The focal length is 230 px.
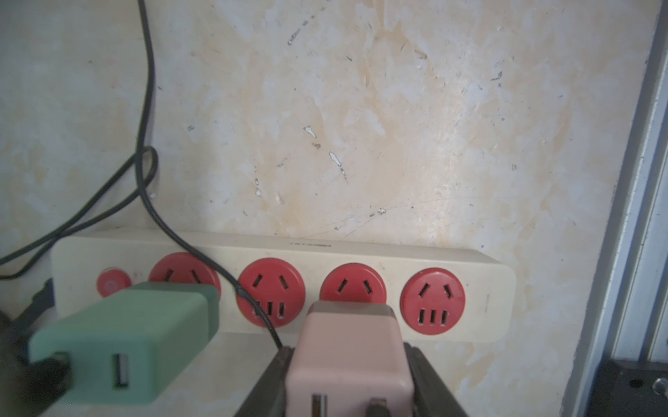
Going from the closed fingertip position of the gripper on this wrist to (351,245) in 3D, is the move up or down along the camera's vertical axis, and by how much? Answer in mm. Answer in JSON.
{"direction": "up", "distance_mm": 35}

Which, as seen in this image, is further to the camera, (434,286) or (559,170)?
(559,170)

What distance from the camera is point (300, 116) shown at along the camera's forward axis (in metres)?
0.14

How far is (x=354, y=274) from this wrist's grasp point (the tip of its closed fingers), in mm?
40

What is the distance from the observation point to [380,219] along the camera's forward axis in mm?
151

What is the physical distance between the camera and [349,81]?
0.456ft

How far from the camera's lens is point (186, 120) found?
0.14 metres

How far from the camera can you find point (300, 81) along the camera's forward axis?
138 mm

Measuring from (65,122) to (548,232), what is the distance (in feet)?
1.00

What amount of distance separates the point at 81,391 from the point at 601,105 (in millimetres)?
286

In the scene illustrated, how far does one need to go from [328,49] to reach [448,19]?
0.238 feet

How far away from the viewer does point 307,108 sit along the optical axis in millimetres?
140

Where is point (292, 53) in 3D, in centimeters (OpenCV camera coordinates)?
(-2.8, -9.0, 13.5)

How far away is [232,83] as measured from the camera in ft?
0.44

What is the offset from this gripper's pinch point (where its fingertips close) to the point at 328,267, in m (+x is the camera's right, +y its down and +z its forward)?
(-0.007, -0.026, 0.032)

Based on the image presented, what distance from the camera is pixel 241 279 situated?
12.3cm

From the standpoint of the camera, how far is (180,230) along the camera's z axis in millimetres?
144

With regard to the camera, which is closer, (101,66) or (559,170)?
(101,66)

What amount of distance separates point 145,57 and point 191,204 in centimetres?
8.0

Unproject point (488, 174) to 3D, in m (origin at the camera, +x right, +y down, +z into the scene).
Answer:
(0.095, -0.028, 0.151)

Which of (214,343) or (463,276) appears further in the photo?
(214,343)

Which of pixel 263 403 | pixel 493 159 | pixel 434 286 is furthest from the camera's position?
pixel 493 159

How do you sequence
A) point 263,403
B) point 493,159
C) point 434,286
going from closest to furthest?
point 263,403, point 434,286, point 493,159

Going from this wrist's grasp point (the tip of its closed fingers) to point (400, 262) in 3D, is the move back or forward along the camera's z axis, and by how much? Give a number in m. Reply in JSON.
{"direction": "forward", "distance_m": 0.034}

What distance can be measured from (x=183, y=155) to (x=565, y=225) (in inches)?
9.85

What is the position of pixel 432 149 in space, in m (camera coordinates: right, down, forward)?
(0.057, -0.041, 0.147)

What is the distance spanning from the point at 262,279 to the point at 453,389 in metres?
0.16
